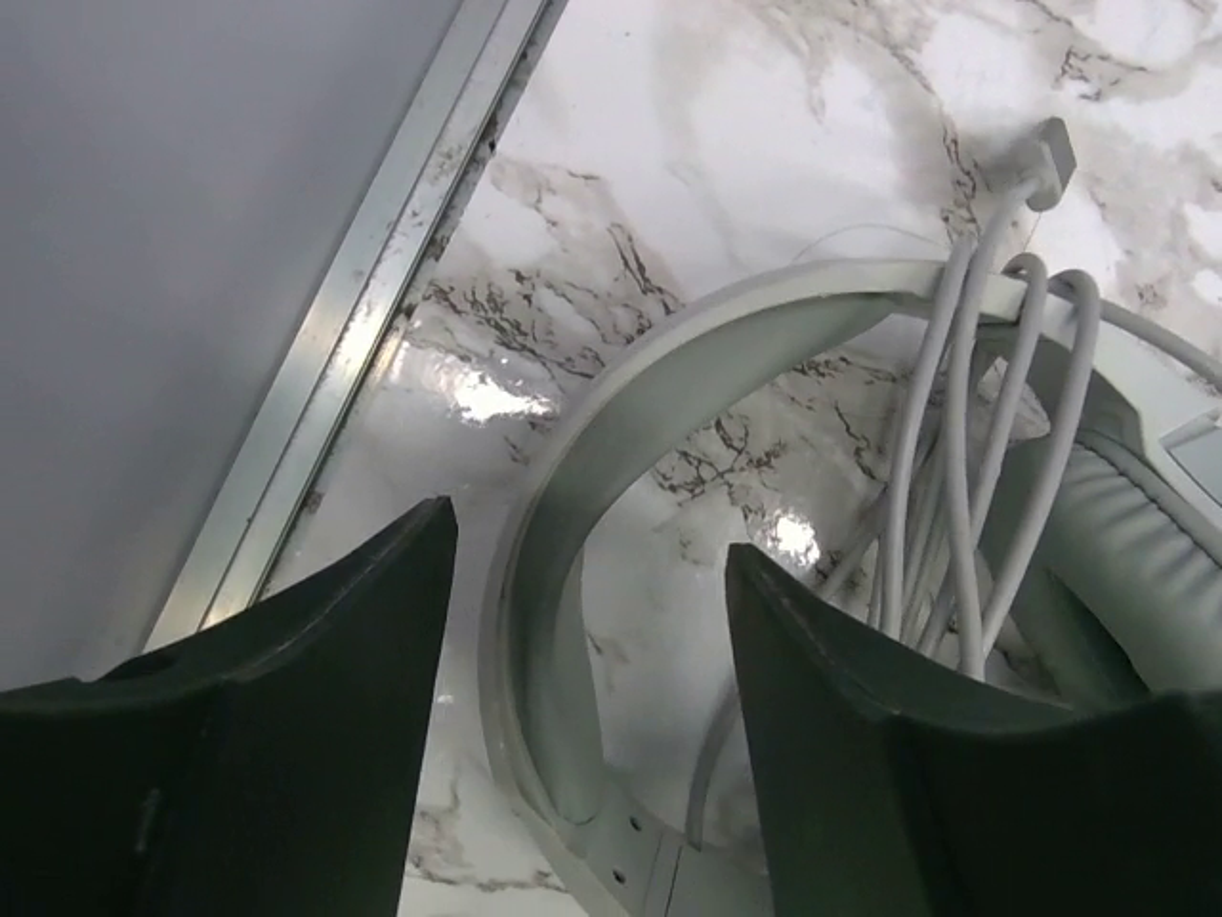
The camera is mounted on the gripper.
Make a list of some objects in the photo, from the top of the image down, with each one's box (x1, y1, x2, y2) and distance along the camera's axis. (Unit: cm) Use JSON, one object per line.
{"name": "gray cable", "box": [943, 180, 1037, 680], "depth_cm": 14.1}
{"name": "gray headphones", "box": [479, 262, 1222, 917], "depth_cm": 14.7}
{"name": "gray cable", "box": [983, 271, 1102, 653], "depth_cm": 14.1}
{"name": "gray cable", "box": [1100, 302, 1222, 392], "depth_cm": 15.6}
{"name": "gray cable", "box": [815, 491, 884, 602], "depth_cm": 21.7}

